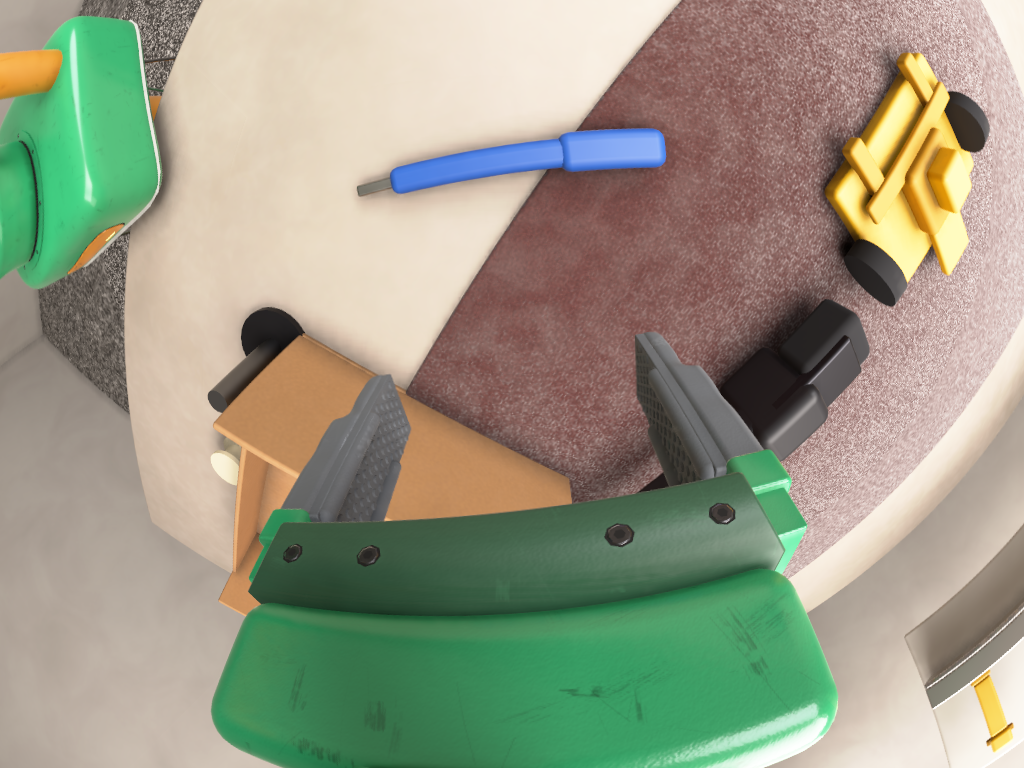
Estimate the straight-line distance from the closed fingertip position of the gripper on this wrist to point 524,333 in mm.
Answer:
273

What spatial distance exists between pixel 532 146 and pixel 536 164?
0.056 ft

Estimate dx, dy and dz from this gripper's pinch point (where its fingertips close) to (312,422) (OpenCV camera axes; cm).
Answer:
(-19.4, 3.7, 19.2)

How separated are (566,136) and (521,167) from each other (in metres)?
0.05

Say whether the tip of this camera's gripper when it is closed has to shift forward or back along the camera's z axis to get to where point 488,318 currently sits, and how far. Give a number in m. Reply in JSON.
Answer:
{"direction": "forward", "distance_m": 0.259}

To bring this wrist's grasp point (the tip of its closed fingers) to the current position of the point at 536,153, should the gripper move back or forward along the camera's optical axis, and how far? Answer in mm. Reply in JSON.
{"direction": "forward", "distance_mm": 152}

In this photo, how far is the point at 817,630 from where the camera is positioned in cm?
127.8

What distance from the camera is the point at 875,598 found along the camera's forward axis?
3.579 feet

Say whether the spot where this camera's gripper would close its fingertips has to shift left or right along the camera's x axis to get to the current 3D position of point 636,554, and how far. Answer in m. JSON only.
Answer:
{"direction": "right", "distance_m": 0.018}

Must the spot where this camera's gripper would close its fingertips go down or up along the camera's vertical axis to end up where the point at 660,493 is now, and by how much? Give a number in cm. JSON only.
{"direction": "down", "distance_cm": 1.9}

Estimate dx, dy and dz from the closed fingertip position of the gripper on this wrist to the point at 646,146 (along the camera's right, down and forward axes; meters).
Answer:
(0.117, -0.209, 0.136)

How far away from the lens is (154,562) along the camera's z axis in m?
1.13

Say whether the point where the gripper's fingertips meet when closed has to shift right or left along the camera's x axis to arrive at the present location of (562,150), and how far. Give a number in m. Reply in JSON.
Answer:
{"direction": "right", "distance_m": 0.043}

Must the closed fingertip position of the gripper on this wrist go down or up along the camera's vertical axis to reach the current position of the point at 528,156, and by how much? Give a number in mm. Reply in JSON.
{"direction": "up", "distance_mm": 201}

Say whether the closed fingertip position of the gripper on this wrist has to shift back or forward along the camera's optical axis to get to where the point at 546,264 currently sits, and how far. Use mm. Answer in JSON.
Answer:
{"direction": "forward", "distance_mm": 226}

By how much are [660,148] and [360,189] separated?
0.28 m

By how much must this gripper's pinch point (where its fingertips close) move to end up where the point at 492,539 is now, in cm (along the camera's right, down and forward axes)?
(-0.5, 2.6, -9.2)

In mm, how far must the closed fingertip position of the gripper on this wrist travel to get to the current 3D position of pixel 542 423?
335

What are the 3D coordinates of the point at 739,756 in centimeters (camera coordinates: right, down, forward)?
(2.6, 4.2, 2.5)

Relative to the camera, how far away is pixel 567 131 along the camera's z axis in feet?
1.04
